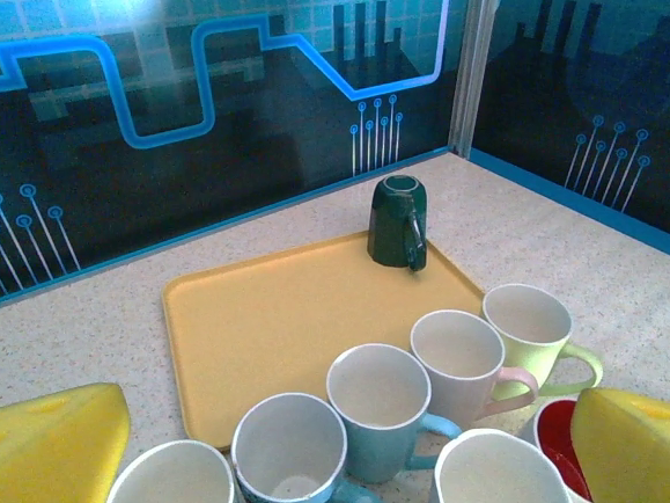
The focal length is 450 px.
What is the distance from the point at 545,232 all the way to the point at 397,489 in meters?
0.49

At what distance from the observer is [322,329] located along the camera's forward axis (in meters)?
0.54

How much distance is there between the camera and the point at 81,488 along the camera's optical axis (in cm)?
8.1

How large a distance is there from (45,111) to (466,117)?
760 millimetres

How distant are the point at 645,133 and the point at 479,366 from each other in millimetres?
543

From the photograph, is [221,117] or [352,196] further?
[352,196]

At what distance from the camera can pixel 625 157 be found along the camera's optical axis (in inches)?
28.99

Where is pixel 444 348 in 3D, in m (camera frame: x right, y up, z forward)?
(0.107, -0.094, 0.439)

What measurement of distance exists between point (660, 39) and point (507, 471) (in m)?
0.67

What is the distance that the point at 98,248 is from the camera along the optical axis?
2.174ft

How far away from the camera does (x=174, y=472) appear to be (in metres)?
0.32

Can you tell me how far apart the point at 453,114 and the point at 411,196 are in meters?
0.47

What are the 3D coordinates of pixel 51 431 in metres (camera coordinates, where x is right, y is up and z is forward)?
(-0.045, -0.029, 0.073)

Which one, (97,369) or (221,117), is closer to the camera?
(97,369)

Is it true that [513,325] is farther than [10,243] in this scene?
No

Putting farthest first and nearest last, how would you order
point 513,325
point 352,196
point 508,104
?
point 508,104 → point 352,196 → point 513,325

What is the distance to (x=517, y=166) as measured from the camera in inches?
36.17

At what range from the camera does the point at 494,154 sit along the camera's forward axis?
0.96m

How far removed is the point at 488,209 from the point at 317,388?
1.508 feet

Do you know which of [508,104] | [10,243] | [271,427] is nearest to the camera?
[271,427]

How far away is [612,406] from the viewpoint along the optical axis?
79 millimetres

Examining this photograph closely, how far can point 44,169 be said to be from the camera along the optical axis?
572 mm

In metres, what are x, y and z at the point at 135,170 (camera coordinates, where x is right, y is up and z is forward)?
(-0.283, 0.114, 0.640)
